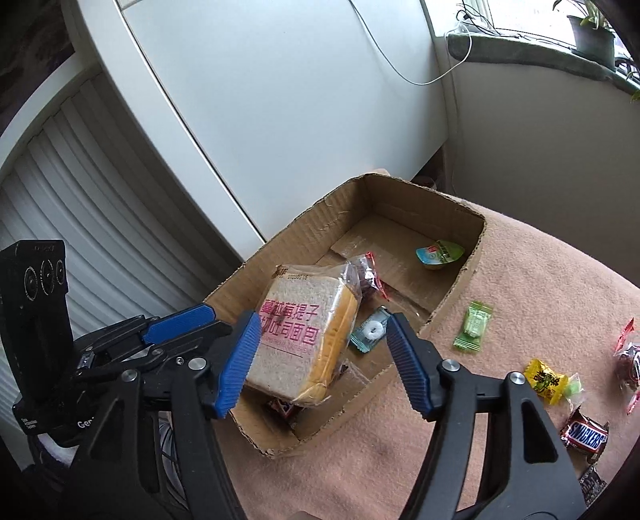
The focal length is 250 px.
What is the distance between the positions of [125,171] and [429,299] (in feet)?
1.392

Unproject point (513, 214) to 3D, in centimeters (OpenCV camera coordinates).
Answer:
(59.9, -12.2, 59.1)

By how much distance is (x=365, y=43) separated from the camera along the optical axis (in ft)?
0.972

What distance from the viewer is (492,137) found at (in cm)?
49.1

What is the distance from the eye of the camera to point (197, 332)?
0.123 metres

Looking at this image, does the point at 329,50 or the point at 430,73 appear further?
the point at 430,73

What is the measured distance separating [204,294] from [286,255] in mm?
265

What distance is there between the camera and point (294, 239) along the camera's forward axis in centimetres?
26.7

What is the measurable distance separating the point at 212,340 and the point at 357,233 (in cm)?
21.5

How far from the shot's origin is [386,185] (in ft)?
0.869

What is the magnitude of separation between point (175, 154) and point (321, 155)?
0.682 ft

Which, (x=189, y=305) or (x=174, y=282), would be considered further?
(x=189, y=305)

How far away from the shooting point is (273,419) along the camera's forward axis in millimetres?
174

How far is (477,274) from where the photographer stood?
21.1 cm

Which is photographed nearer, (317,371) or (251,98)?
(317,371)

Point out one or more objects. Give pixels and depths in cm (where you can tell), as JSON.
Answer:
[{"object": "ring mint", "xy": [370, 332]}, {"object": "small jelly cup", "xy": [440, 254], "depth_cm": 21.1}, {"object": "pink blanket", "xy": [520, 272], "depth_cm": 18.8}, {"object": "yellow candy", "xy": [546, 380]}, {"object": "red packet", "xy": [370, 276], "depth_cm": 22.1}, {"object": "green candy", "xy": [472, 326], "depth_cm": 17.8}]

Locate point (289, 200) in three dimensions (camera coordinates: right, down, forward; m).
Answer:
(-0.045, -0.074, 0.337)

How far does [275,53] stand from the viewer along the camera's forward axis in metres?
0.227
